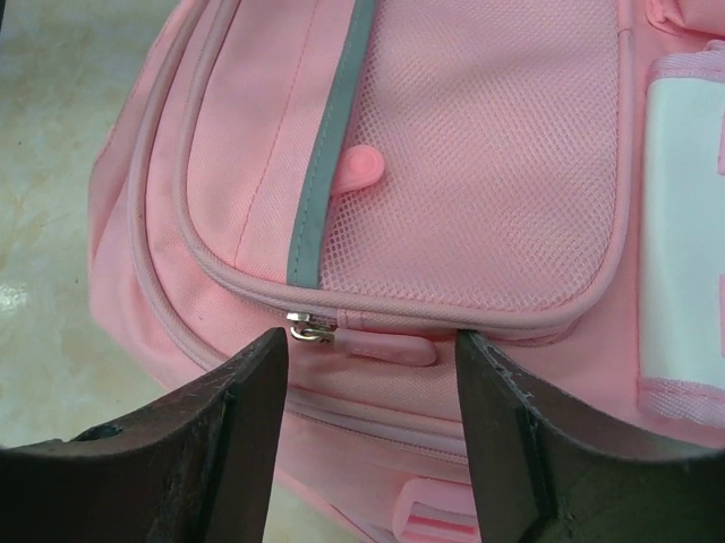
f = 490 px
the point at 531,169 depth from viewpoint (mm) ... 155
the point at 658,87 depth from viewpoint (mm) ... 166
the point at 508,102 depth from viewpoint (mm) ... 165
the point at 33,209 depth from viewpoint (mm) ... 332
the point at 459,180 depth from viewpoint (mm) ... 158
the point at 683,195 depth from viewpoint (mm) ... 148
